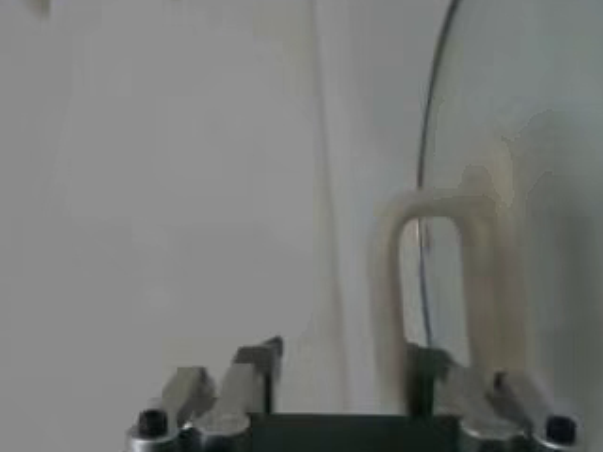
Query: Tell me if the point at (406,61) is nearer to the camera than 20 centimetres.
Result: no
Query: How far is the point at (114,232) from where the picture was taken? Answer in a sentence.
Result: The depth at the point at (114,232) is 59.0 centimetres.
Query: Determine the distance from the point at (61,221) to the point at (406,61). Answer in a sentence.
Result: The distance separating the point at (61,221) and the point at (406,61) is roughly 37.8 centimetres.
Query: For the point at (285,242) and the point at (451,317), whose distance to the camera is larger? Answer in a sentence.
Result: Looking at the point at (285,242) and the point at (451,317), the one further back is the point at (285,242).
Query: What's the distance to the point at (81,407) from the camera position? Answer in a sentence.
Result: The point at (81,407) is at a depth of 59.9 centimetres.
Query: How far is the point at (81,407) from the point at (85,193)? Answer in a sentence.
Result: The distance from the point at (81,407) to the point at (85,193) is 20.4 centimetres.
